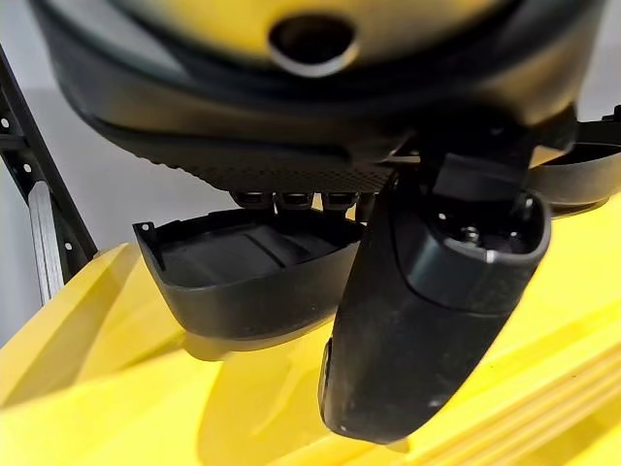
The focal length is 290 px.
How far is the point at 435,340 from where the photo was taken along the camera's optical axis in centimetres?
6.7

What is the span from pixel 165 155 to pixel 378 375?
0.075 m

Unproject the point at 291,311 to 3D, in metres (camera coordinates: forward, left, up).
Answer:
(0.159, 0.018, -0.036)

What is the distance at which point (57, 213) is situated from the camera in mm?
497

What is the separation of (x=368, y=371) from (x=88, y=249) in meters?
0.651

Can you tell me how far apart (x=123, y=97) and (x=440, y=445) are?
146 millimetres

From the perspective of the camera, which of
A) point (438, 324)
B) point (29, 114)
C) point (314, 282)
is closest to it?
point (438, 324)

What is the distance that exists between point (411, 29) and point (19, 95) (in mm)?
681

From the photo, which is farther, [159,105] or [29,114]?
[29,114]

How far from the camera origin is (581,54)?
4.6 cm

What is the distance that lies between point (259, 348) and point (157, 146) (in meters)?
0.127

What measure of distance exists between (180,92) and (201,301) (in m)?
0.117

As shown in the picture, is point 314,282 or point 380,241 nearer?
point 380,241

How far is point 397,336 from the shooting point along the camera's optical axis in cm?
6.9

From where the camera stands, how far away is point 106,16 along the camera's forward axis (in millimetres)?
43

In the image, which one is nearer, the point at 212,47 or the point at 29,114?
the point at 212,47

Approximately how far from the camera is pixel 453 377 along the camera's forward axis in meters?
0.071

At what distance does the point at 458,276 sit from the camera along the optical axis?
0.190 ft

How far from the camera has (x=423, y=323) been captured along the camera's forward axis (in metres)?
0.065

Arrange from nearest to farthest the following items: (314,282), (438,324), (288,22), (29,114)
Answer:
(288,22)
(438,324)
(314,282)
(29,114)

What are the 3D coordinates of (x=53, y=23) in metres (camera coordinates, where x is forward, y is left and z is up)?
(0.044, 0.042, 0.034)

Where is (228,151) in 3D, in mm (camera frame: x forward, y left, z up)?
(63, 20, 20)

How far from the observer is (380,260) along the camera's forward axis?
0.067 metres
